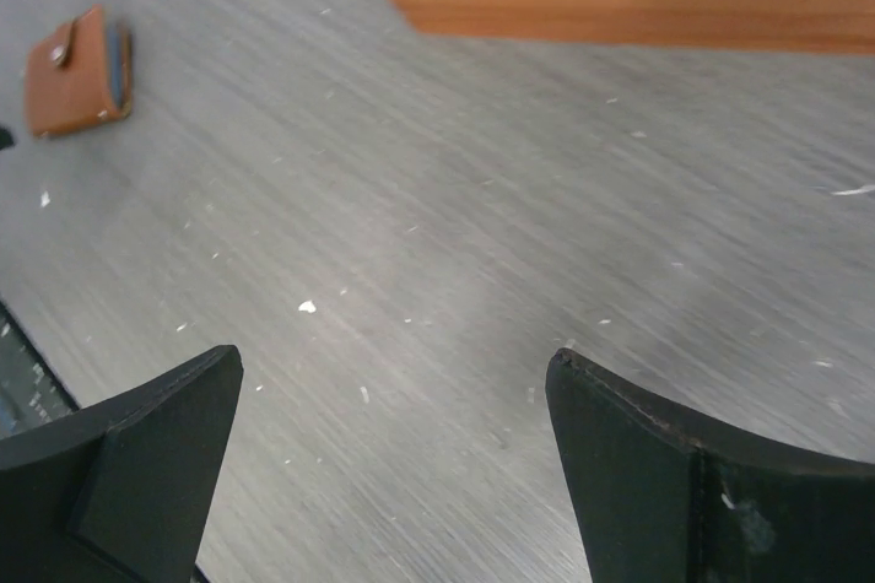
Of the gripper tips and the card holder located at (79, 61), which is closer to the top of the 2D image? the card holder located at (79, 61)
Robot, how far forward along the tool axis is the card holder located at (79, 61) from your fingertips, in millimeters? approximately 306mm
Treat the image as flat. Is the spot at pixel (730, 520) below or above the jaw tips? below
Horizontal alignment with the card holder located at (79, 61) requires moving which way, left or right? left
